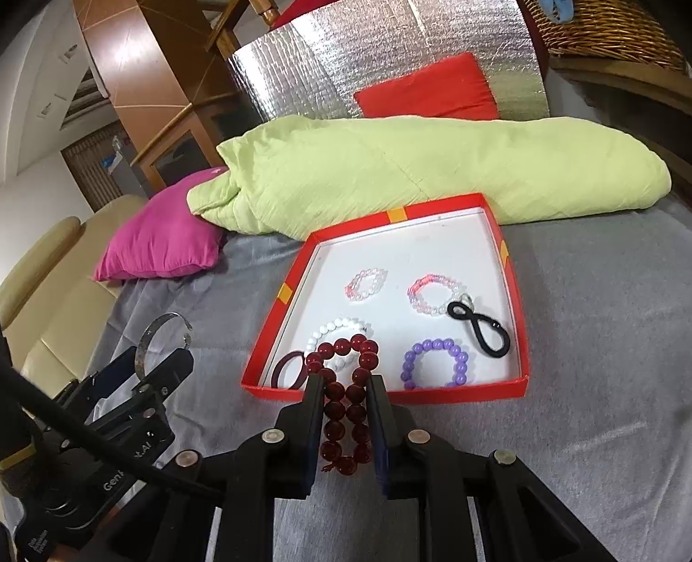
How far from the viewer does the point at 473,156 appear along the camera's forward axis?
12.75 inches

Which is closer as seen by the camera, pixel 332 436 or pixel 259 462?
pixel 259 462

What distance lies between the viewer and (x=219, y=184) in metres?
0.504

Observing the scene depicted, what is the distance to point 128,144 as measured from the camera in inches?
117.06

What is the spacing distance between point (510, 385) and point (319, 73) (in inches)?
39.55

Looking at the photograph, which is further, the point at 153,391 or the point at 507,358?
the point at 507,358

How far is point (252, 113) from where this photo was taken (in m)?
0.905

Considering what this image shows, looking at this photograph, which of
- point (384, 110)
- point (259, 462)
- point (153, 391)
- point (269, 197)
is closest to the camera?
point (259, 462)

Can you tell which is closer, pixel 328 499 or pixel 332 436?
pixel 332 436

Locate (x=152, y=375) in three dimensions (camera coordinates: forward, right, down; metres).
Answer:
(0.129, -0.113, 0.052)

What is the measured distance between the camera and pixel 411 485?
60 millimetres

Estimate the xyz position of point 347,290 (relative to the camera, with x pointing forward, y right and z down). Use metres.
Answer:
(0.338, 0.002, 0.012)

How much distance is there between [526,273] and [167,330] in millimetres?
610

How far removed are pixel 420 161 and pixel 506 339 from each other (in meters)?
0.259

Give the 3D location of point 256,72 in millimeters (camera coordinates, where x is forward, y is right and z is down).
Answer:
(788, -317, -769)

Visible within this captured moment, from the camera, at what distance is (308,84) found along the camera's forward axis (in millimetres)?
800

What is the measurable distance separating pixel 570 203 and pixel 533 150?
0.084 m

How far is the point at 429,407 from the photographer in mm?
196

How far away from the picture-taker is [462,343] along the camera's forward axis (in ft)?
0.723

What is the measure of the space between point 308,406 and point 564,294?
0.260m

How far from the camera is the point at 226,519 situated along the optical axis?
4.0cm

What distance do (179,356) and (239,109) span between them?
3.489 feet

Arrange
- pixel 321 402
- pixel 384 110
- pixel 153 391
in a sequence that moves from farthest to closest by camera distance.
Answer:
pixel 384 110 > pixel 153 391 > pixel 321 402
